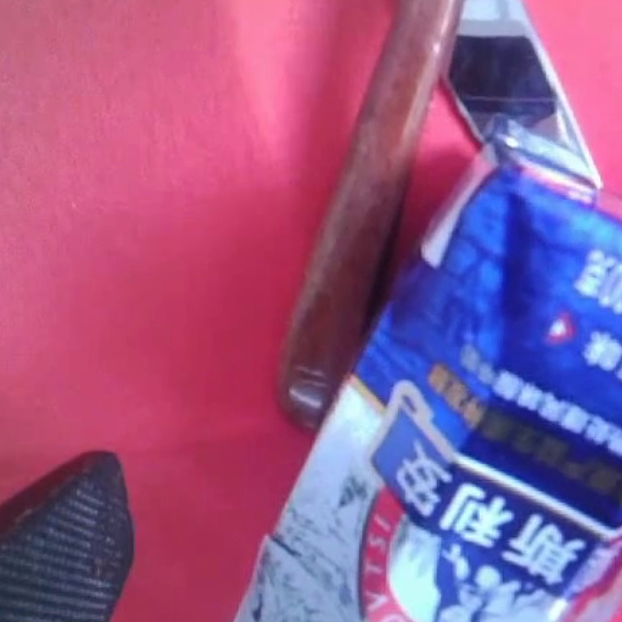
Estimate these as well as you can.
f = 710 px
### With depth held fixed, what translation aligns the gripper with the dark wooden spoon located at column 374, row 196 (centimeters)? Digits only. Use signs: + is right and down.
[-0.6, -4.8]

### find the forward offset of the dark wooden spoon located at column 374, row 196 from the fingertips along the gripper's axis
Use centimeters. Digits only.
1.5

